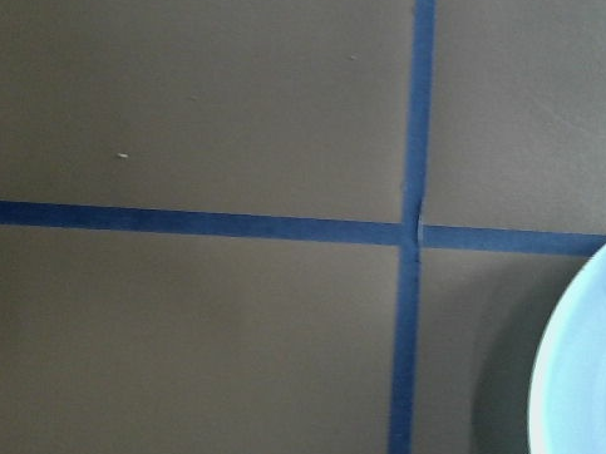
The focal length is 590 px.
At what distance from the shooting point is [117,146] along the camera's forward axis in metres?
0.266

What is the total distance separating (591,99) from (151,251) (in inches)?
8.42

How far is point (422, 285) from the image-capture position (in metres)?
0.260

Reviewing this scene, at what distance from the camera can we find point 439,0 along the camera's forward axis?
279 millimetres

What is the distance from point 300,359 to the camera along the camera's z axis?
25.4 centimetres

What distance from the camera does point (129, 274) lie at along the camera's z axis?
258 mm

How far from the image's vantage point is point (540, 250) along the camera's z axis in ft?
0.865

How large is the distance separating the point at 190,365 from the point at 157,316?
2.5 centimetres

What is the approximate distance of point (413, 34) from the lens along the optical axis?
0.277m

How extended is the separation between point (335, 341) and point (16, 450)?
0.139 meters

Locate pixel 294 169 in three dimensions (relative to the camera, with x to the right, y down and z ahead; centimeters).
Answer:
(-0.4, -2.5, 26.6)

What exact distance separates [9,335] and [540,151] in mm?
247

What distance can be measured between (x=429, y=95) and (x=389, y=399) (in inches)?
5.45

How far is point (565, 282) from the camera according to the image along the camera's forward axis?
262 mm

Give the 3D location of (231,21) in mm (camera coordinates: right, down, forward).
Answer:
(-32, -93, 275)

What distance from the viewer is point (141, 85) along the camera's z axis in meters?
0.270

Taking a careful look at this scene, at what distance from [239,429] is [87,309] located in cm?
8.3

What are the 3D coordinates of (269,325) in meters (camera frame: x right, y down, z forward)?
(-0.015, 0.043, 0.256)
